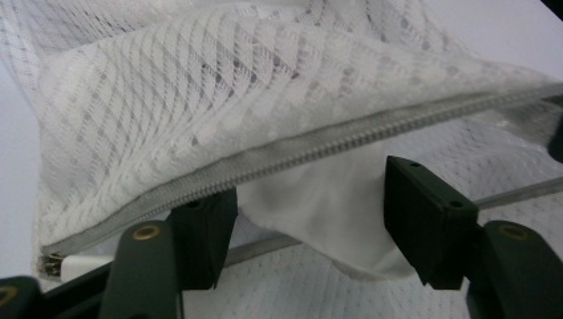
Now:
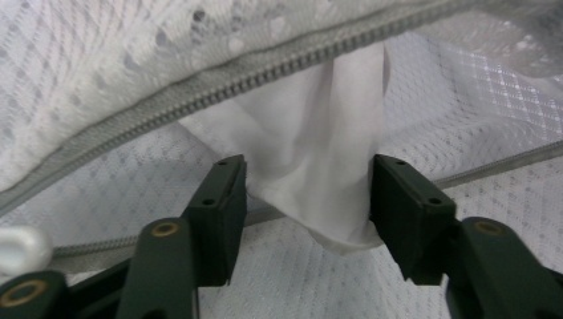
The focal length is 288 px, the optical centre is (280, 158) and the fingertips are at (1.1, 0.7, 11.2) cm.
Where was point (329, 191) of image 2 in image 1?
[344, 219]
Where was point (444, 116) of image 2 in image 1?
[454, 145]
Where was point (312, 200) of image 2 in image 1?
[326, 227]
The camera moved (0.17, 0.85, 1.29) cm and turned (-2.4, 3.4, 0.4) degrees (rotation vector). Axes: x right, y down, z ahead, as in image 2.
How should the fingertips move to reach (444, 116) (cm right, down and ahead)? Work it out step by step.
In image 1: (454, 145)
Lens distortion: small
With the camera's turn undone = (454, 145) rotated by (2.4, -3.4, -0.4) degrees = (432, 132)
Shift in y = 132 - 116 = 16 px
Pixels from centre = 132 - 158 = -26 px
Depth = (focal length × move down - pixels from centre × move ahead) / shift = (288 × 0.85 - (-26) × 1.29) / 16 = (244.8 - (-33.54)) / 16 = 278.34 / 16 = 17.4 cm
Right of the camera = (x - centre x) × depth / focal length = (444 - 280) × 17.4 / 288 = 9.9 cm
Down from the camera = (y - centre y) × depth / focal length = (116 - 158) × 17.4 / 288 = -2.5 cm
Offset = (right, down, depth) - fingertips = (9.9, -2.5, 17.4) - (1.1, 0.7, 11.2) = (8.8, -3.2, 6.2) cm
Would the fingertips close on that exact spot? no
